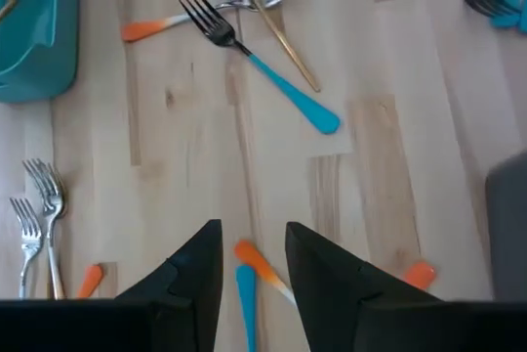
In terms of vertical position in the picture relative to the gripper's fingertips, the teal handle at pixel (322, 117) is further up.
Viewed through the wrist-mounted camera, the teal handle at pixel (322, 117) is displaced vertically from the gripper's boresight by 9 mm up.
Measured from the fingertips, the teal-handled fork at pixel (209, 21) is 293 mm away.
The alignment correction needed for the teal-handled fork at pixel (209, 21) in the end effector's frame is 29 mm to the left and 99 mm up.
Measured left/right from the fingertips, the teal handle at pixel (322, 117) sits 80 mm to the right.
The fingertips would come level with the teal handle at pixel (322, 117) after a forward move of 202 mm.
